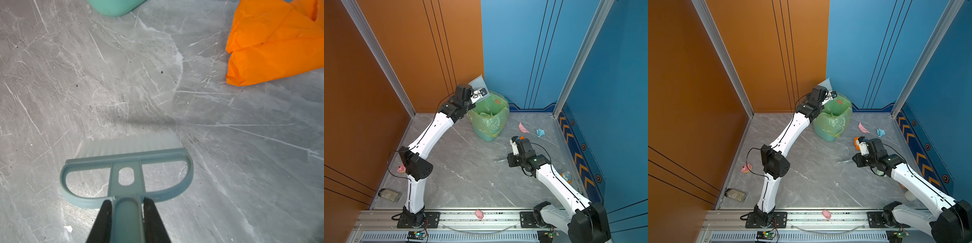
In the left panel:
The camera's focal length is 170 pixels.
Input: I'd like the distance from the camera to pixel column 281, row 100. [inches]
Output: 8.9in
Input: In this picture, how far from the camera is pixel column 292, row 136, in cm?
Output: 22.1cm
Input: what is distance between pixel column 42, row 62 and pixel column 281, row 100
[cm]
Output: 34.2cm
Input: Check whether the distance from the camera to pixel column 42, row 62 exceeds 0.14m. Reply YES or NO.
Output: YES
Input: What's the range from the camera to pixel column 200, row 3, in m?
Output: 0.246m
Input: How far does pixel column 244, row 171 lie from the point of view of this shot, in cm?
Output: 21.8cm
